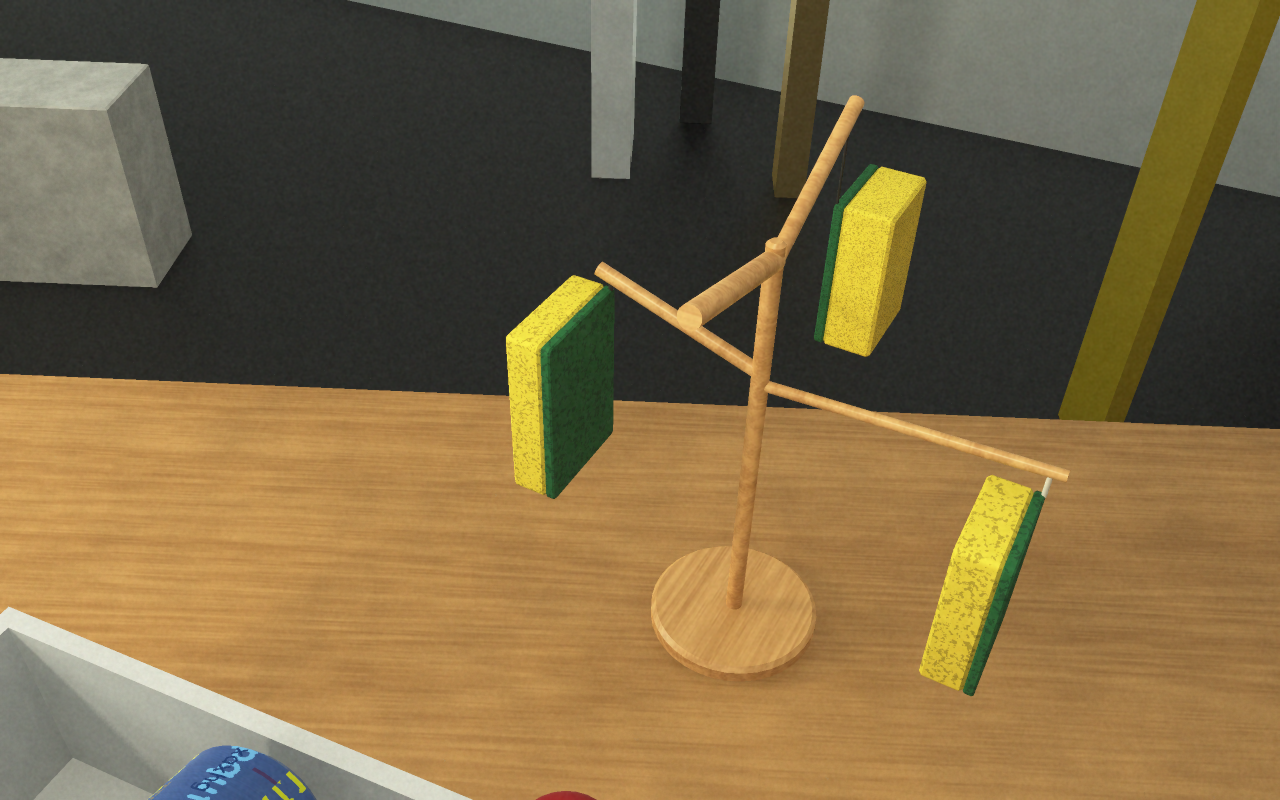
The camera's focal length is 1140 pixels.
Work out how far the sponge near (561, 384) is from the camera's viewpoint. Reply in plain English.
634 millimeters.
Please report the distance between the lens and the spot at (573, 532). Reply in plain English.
About 823 millimeters from the camera.
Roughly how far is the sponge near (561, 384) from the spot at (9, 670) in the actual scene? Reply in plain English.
Around 328 millimeters.
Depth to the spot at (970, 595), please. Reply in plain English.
Around 569 millimeters.
